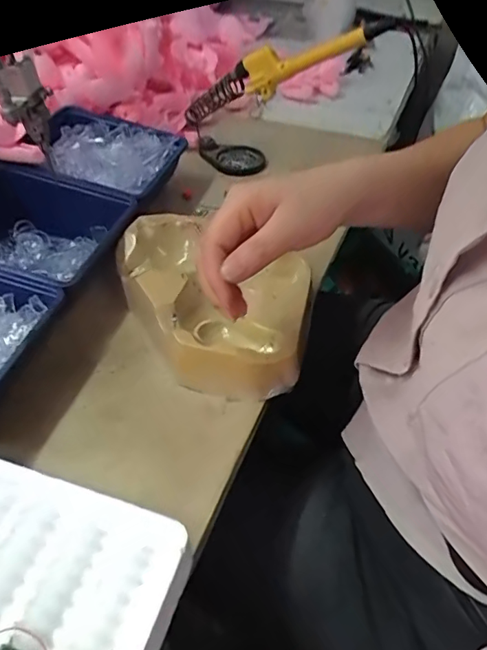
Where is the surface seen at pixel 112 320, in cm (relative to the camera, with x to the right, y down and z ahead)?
(-12.1, -0.4, 47.2)

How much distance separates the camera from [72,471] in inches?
14.21

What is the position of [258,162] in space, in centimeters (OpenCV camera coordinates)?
(1.9, -21.4, 67.2)

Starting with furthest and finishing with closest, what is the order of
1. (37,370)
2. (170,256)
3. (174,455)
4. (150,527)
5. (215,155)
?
(215,155) → (170,256) → (37,370) → (174,455) → (150,527)

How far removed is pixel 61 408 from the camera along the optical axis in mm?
431

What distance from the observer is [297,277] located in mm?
454

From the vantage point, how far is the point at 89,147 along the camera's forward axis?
588mm

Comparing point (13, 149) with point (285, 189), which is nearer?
point (285, 189)

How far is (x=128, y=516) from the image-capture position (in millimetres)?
309

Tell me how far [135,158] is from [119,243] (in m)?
0.140

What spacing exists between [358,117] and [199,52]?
297 millimetres

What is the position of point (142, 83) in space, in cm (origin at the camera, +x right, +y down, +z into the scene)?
(-14.2, -34.0, 71.8)

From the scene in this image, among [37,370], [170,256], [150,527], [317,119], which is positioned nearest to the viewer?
[150,527]

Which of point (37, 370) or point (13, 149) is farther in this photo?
point (13, 149)

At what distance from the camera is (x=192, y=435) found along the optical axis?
1.282ft

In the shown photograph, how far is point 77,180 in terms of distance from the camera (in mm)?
533

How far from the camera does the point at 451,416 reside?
0.244 meters

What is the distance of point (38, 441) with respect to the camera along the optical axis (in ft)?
1.352

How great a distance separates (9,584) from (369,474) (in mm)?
252

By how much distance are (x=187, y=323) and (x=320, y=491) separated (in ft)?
0.603

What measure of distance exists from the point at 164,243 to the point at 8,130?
0.180 m

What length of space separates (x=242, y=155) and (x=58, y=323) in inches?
14.71

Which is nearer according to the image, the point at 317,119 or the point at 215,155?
the point at 215,155
